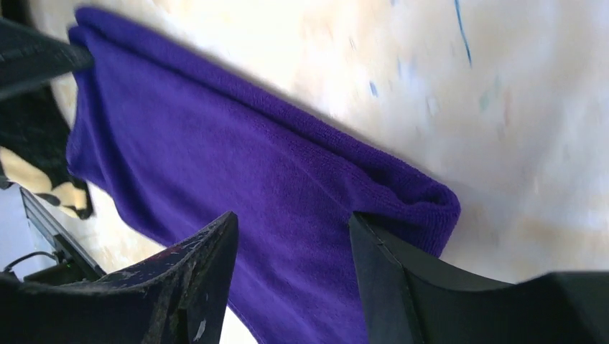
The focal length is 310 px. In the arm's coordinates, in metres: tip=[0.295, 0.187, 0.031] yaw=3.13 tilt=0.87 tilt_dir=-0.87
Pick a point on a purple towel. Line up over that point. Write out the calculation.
Purple towel: pixel (197, 148)
Where the gripper would land: (314, 207)
Error right in the picture ~ -0.097 m
Error up in the picture ~ 0.021 m
Picture right, in the arm's axes = (cos(yaw), sin(yaw)) = (cos(3.13), sin(3.13)) = (-1.000, 0.012)
Picture up, in the arm's axes = (-sin(yaw), cos(yaw)) = (-0.012, -1.000)
Move = error right * picture right + error up * picture up = -0.097 * (-1.000, 0.012) + 0.021 * (-0.012, -1.000) = (0.097, -0.022) m
Target = tip + move = (0.295, 0.187) + (0.097, -0.022) = (0.392, 0.165) m
Distance to move = sqrt(0.097**2 + (-0.022)**2) = 0.099 m
Lined up to begin with (within 0.02 m)? 0.099 >= 0.02, so no
